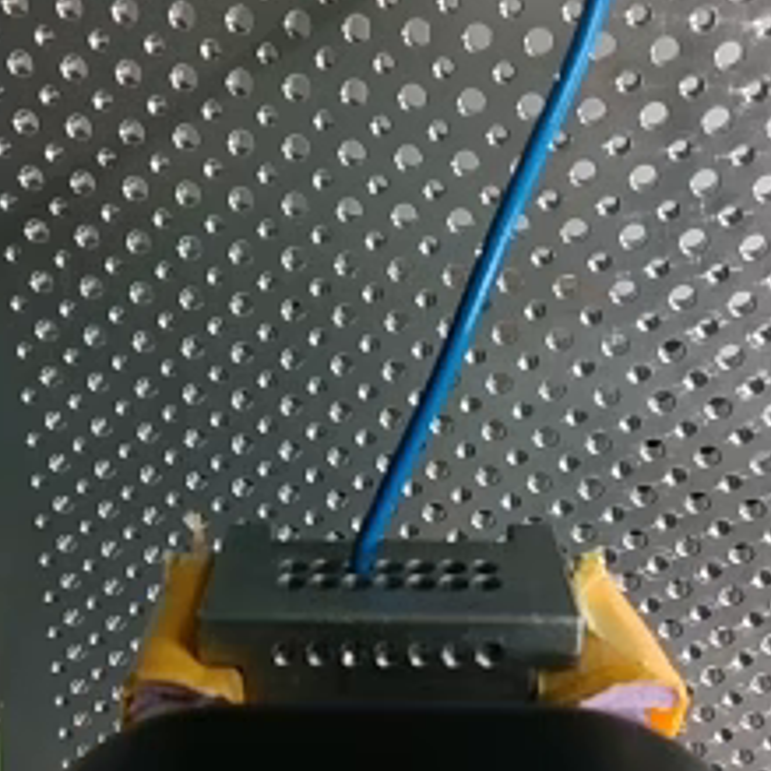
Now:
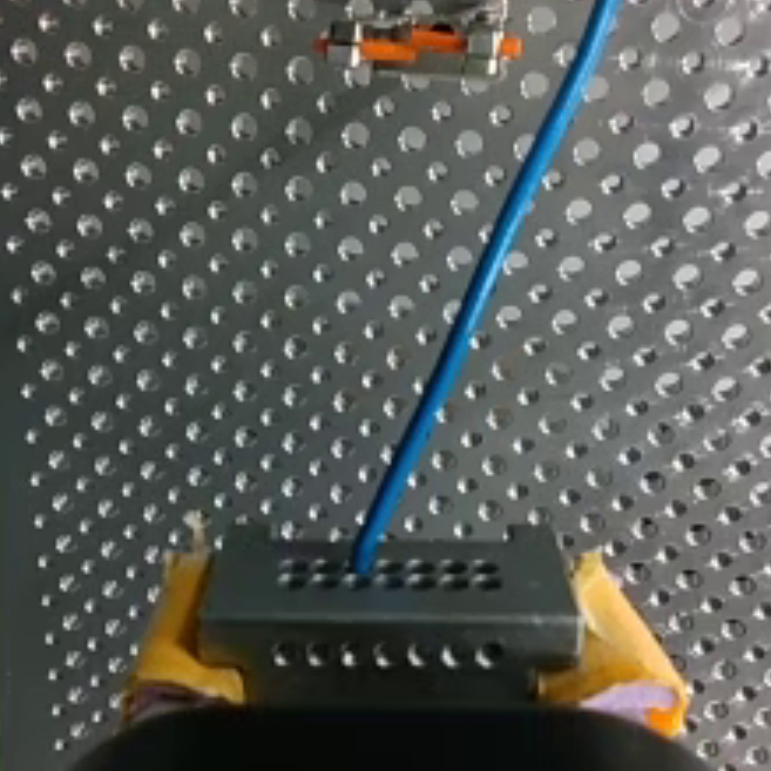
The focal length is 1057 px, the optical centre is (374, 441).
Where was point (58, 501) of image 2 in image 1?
[50, 419]
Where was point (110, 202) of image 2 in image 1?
[100, 102]
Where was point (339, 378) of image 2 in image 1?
[338, 292]
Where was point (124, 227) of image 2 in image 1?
[115, 128]
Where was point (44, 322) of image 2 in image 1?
[32, 230]
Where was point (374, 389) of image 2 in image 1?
[375, 303]
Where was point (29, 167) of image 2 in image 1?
[16, 64]
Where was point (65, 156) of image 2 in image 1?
[52, 53]
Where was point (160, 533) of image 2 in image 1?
[155, 452]
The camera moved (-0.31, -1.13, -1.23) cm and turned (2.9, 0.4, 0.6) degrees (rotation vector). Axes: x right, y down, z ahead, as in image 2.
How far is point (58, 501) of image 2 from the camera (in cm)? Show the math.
Match in image 1: (50, 419)
Lens distortion: small
With the camera's turn undone = (50, 419) rotated by (-2.9, -0.4, -0.6) degrees = (42, 476)
Disparity in y = 476 − 501 = -25 px
Pixels from centre = 476 − 441 = 35 px
Depth = (focal length × move down − pixels from centre × move ahead) ÷ disparity = (1057 × (-1.13) − 35 × (-1.23)) ÷ (-25) = (-1194.41 − (-43.05)) ÷ (-25) = -1151.36 ÷ (-25) = 46.1 cm
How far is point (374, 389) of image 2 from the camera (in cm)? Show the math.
Match in image 1: (375, 303)
Lens distortion: small
With the camera's turn undone = (375, 303) rotated by (-2.9, -0.4, -0.6) degrees = (366, 357)
Disparity in y = 357 − 389 = -32 px
Pixels from centre = 357 − 441 = -84 px
Depth = (focal length × move down − pixels from centre × move ahead) ÷ disparity = (1057 × (-1.13) − (-84) × (-1.23)) ÷ (-32) = (-1194.41 − 103.32) ÷ (-32) = -1297.73 ÷ (-32) = 40.6 cm
